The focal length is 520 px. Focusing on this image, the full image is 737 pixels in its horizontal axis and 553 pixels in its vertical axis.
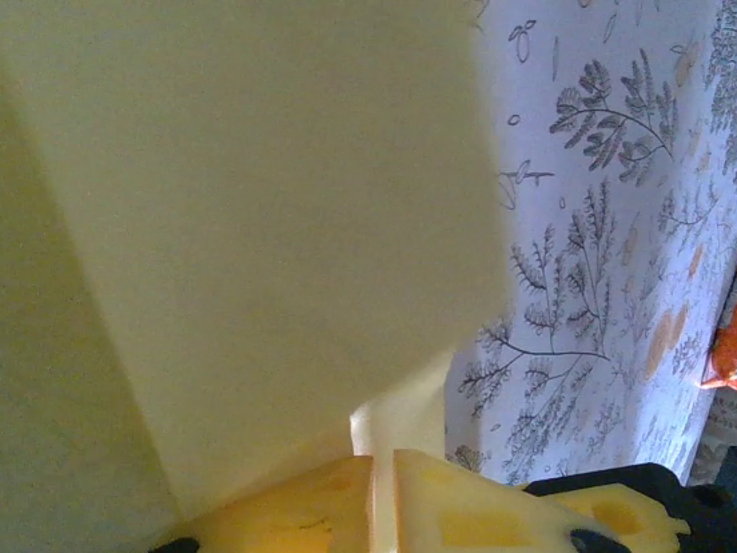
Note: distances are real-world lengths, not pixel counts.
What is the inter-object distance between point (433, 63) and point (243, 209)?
0.040 meters

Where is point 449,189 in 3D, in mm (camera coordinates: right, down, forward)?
(15, -16, 94)

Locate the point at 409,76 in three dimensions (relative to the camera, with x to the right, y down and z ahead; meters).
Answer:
(0.006, -0.030, 0.079)

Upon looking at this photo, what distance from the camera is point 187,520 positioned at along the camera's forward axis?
0.226ft

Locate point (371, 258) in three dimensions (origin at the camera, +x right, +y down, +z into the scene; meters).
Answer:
(0.001, -0.003, 0.083)

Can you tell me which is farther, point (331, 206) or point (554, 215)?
point (554, 215)

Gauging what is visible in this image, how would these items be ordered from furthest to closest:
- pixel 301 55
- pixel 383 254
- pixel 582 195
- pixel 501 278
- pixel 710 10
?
pixel 710 10
pixel 582 195
pixel 501 278
pixel 383 254
pixel 301 55

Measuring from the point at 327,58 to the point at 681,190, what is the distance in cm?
20.4

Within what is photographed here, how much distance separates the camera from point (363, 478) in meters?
0.079

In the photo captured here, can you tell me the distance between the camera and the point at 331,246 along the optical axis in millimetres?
76

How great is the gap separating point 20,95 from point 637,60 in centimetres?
15.2

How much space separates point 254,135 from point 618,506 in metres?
0.123

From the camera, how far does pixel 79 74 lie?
1.86 inches

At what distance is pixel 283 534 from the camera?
67mm

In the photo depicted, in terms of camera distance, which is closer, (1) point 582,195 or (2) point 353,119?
(2) point 353,119

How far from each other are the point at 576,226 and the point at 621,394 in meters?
0.126

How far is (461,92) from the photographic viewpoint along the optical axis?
8.9 cm

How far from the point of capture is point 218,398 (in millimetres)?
68

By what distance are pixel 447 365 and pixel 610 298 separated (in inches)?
3.98

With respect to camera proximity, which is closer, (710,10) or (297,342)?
(297,342)

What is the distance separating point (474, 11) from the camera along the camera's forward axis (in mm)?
87

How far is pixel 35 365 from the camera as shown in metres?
0.051

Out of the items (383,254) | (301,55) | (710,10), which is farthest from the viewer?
(710,10)
